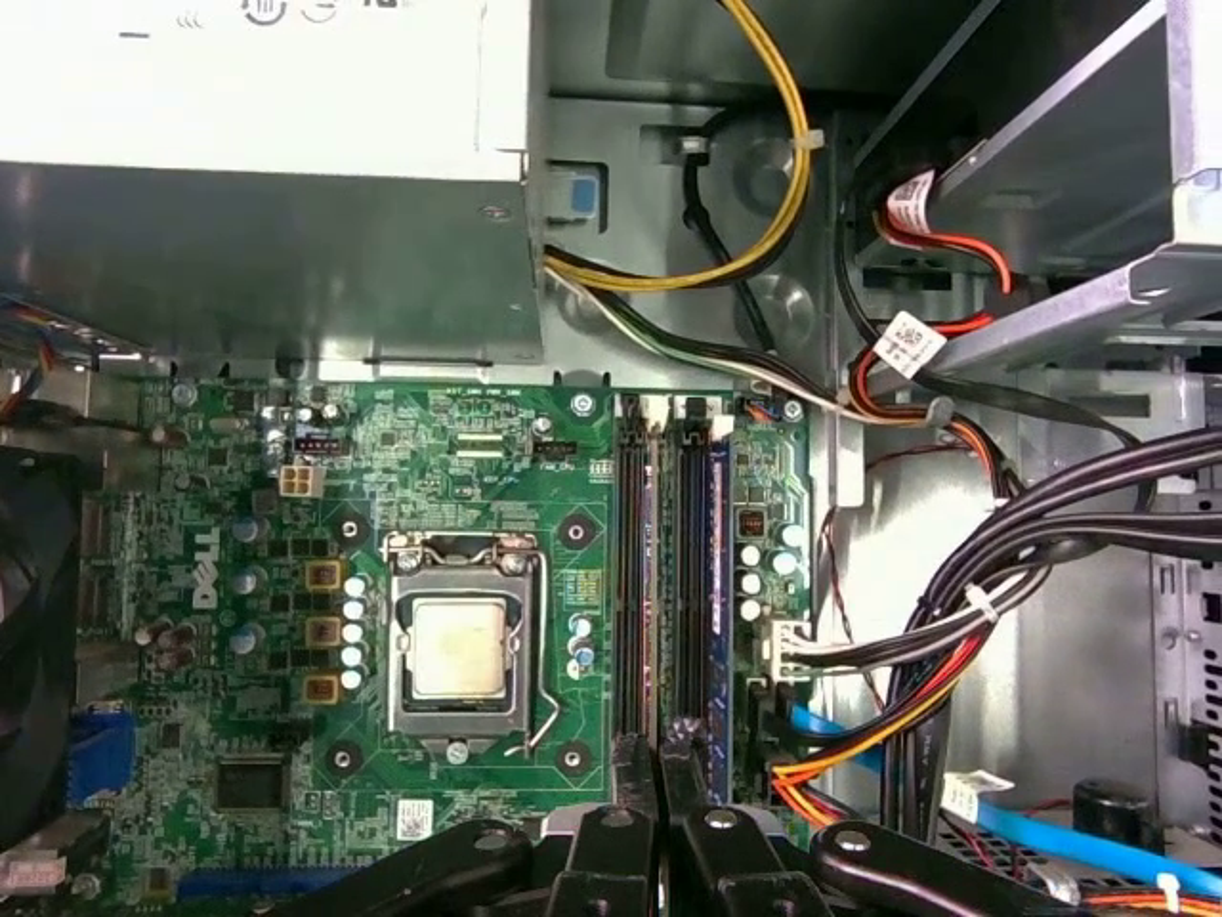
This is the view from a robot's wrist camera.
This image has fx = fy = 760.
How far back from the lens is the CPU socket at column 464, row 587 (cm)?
Approx. 24.7 cm.
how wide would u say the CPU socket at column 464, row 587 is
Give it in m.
Approx. 0.047 m.
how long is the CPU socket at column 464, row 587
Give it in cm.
Approx. 6.7 cm.
